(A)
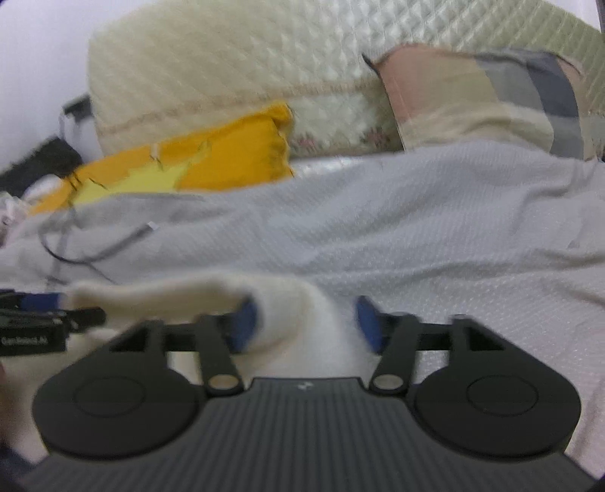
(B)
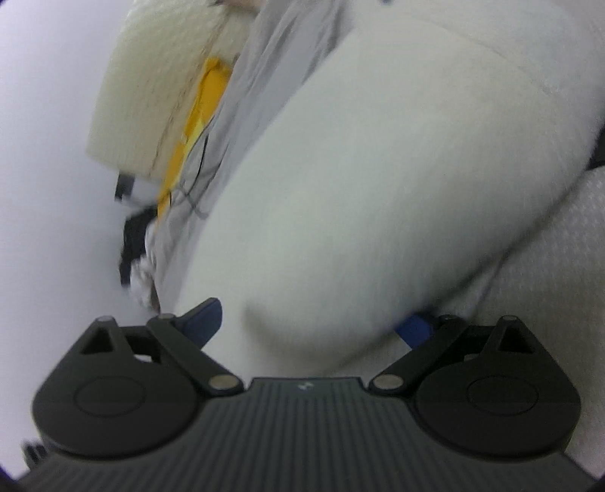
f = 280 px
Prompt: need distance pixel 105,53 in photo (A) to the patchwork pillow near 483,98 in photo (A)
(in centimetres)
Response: 104.4cm

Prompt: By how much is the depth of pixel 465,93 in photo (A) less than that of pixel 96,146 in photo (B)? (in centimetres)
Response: 42.2cm

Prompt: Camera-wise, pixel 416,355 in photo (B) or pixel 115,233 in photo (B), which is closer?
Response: pixel 416,355 in photo (B)

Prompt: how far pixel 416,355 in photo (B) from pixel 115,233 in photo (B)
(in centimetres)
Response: 164.7cm

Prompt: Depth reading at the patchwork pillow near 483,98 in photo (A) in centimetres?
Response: 47.4cm

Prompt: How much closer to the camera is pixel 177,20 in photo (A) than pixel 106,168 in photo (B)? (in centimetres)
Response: 51.3cm

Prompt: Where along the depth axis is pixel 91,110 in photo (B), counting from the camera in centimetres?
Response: 84.8cm

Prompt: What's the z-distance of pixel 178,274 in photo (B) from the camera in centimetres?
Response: 63.1cm

